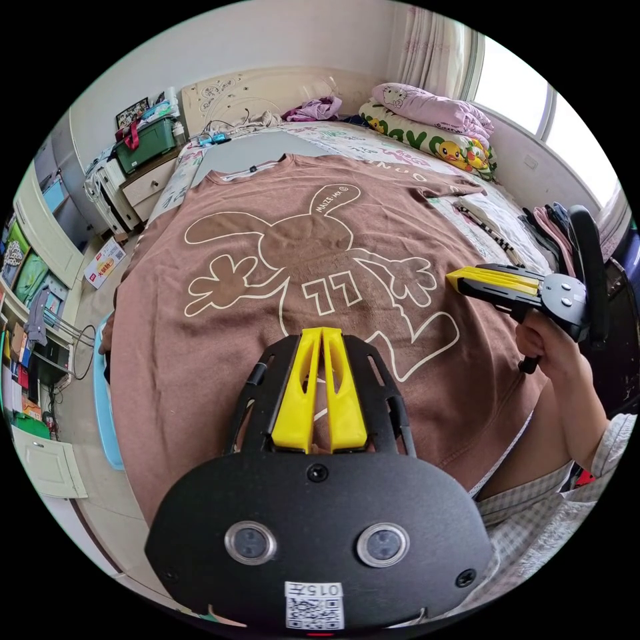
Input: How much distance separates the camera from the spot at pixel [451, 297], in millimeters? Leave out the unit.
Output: 197
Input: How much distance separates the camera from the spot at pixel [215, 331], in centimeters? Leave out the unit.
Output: 17.1
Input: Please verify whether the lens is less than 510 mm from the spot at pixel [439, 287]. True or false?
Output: true
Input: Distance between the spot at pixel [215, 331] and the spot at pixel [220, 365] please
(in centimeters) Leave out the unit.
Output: 3.6
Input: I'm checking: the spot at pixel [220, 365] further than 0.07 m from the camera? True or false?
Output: true
